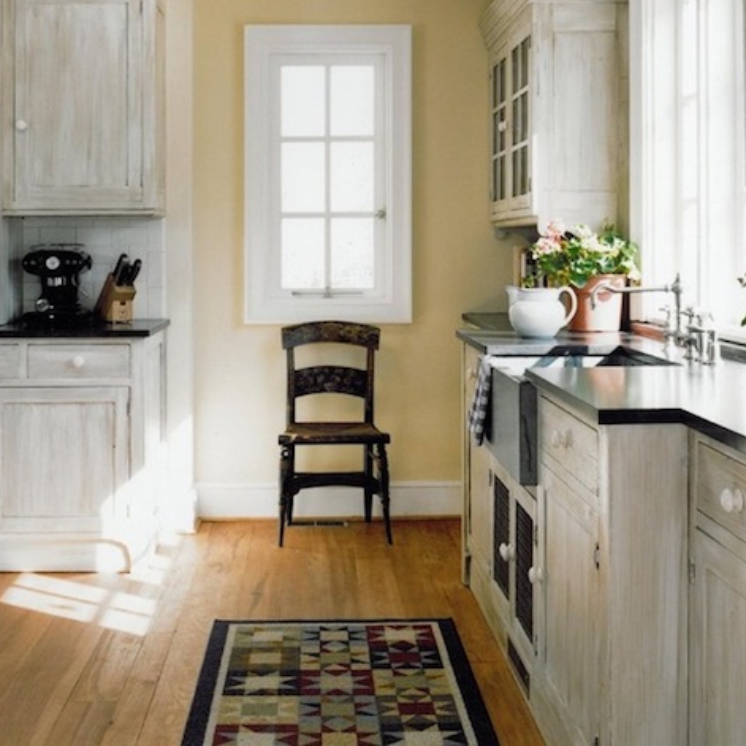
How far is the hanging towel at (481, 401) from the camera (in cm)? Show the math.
Edges: (483, 356), (477, 446)
True span ≈ 27.5 cm
Span in the image = sqrt((483 - 477)^2 + (446 - 356)^2) = 90 px
Focal length ≈ 1090 px
Depth = focal length * true span / span in the image = 1090 * 27.5 / 90 = 333.1 cm
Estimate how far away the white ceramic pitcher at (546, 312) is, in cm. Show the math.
Edges: (508, 311), (576, 311)
True span ≈ 23.7 cm
Span in the image = 576 - 508 = 68 px
Depth = focal length * true span / span in the image = 1090 * 23.7 / 68 = 379.9 cm
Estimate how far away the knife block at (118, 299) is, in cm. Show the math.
Edges: (112, 275), (112, 324)
True span ≈ 20.9 cm
Span in the image = 324 - 275 = 49 px
Depth = focal length * true span / span in the image = 1090 * 20.9 / 49 = 464.9 cm
